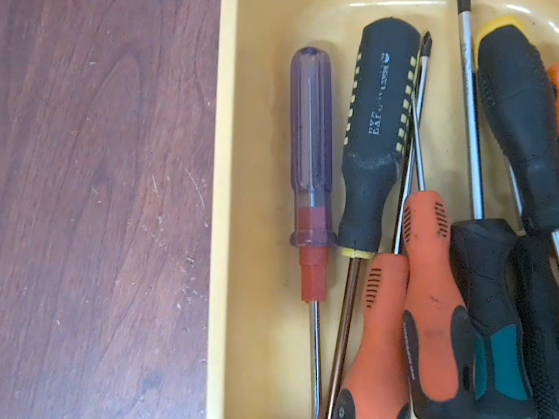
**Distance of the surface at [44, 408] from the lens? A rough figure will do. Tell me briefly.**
20cm, roughly.

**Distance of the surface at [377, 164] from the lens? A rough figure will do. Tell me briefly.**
17cm, roughly.

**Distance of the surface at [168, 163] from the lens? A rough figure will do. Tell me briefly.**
21cm, roughly.

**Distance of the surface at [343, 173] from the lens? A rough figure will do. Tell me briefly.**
18cm, roughly.

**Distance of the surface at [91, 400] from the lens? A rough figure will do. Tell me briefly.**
20cm, roughly.

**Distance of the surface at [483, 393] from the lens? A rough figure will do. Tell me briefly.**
15cm, roughly.

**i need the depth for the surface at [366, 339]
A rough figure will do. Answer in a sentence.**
It's 17cm away.

